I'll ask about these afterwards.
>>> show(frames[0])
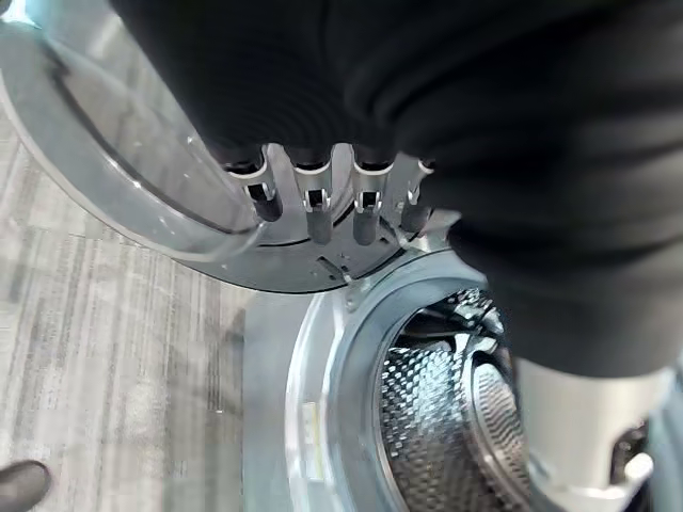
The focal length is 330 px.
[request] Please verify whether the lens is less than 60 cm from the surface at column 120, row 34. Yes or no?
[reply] Yes
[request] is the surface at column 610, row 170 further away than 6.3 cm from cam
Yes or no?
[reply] No
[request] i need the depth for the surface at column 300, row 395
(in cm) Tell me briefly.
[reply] Maybe 43.4 cm.
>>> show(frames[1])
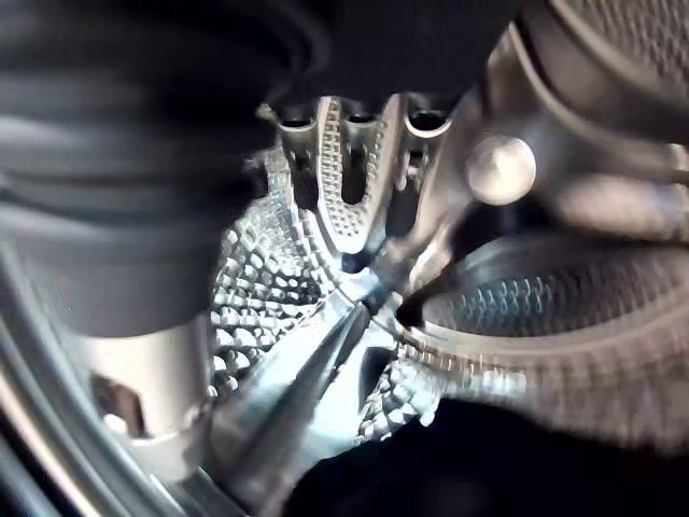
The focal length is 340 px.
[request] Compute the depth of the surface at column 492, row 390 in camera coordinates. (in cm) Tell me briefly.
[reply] Estimated at 11.1 cm.
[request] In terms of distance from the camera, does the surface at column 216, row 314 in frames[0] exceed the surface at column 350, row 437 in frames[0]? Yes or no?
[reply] Yes
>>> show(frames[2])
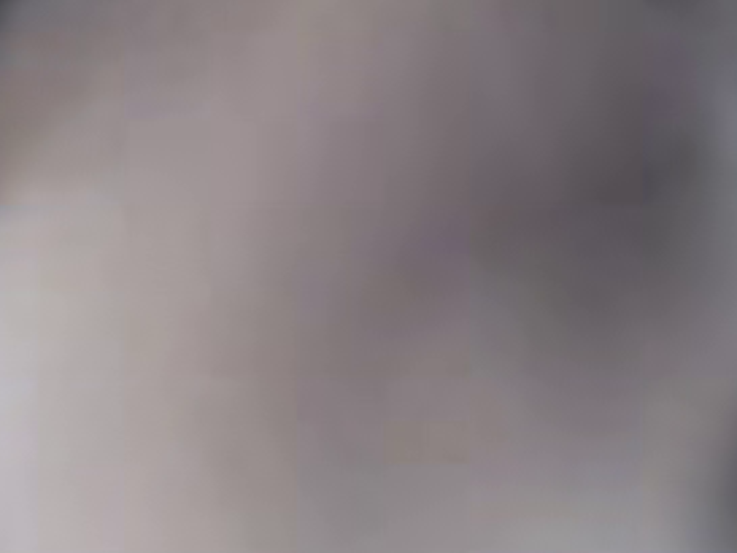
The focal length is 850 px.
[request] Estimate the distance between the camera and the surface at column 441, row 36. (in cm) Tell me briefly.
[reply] Maybe 5.3 cm.
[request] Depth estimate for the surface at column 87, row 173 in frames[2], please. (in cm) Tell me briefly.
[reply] Approximately 6.2 cm.
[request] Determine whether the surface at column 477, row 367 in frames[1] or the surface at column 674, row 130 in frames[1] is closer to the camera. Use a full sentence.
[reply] It looks like the surface at column 477, row 367 in frames[1] is nearer.
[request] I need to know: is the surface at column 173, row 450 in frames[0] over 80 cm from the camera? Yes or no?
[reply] No
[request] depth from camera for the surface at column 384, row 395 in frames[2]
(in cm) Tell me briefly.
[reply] Looks like 5.9 cm.
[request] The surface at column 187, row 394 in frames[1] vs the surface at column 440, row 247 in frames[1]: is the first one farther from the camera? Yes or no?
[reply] No
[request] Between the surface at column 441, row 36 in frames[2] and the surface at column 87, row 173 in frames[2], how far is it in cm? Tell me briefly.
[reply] Estimated: 2.7 cm.
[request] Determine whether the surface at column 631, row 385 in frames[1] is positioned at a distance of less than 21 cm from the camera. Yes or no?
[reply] Yes
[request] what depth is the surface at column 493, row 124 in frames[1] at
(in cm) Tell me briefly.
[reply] Close to 11.7 cm.
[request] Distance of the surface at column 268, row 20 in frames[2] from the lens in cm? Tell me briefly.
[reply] I'd say 5.4 cm.
